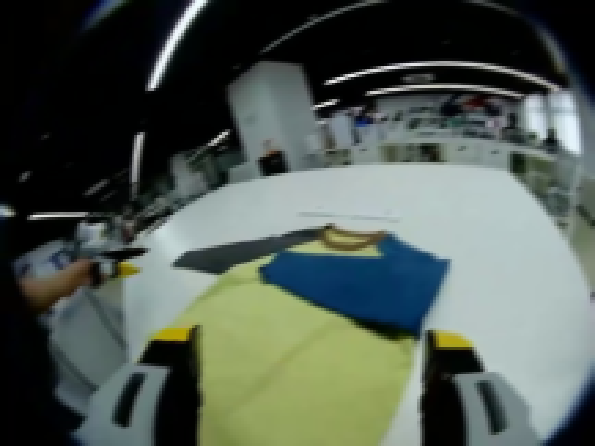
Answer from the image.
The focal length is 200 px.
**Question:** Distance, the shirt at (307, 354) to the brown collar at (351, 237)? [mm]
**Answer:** about 242 mm

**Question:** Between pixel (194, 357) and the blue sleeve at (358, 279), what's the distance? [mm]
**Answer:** about 233 mm

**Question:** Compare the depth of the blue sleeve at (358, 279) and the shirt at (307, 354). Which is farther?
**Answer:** the blue sleeve

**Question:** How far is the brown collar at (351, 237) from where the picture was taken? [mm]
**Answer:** about 376 mm

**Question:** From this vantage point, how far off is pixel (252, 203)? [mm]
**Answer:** about 852 mm

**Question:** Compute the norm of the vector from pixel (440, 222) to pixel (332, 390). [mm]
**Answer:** about 363 mm

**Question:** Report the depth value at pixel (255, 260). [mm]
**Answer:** about 388 mm

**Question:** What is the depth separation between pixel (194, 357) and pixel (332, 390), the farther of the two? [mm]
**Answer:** about 73 mm

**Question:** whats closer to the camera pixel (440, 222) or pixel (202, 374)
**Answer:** pixel (202, 374)

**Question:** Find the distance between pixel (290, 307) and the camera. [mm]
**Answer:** about 264 mm

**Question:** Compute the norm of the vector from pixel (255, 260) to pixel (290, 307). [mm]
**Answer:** about 157 mm

